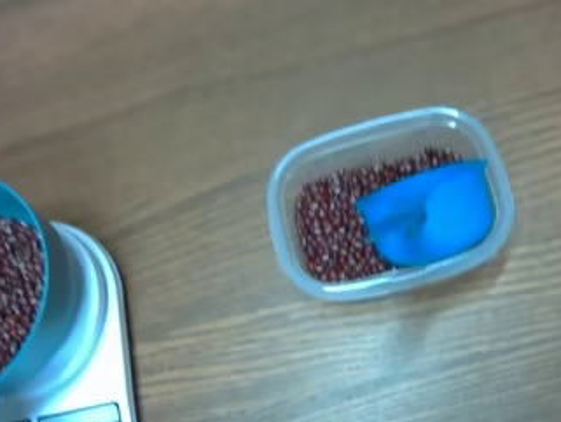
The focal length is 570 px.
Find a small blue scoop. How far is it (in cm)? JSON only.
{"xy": [430, 212], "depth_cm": 34.3}
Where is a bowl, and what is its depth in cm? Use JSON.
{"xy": [387, 139], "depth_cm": 40.6}
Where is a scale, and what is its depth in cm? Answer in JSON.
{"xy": [76, 407], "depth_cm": 43.2}
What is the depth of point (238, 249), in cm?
46.6
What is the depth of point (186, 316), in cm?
45.9
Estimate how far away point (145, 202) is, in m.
0.49
